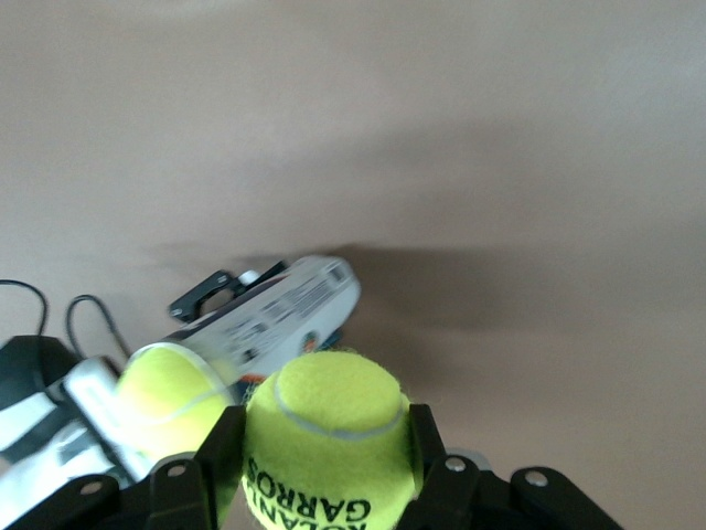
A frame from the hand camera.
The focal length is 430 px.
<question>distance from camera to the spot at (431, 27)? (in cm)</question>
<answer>32.4 cm</answer>
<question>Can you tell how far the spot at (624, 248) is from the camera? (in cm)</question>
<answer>32.3 cm</answer>
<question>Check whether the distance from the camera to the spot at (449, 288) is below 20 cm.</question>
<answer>no</answer>
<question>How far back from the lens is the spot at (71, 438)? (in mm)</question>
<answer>318 mm</answer>
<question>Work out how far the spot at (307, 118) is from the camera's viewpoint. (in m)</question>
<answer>0.387 m</answer>
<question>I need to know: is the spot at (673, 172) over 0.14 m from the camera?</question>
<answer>yes</answer>
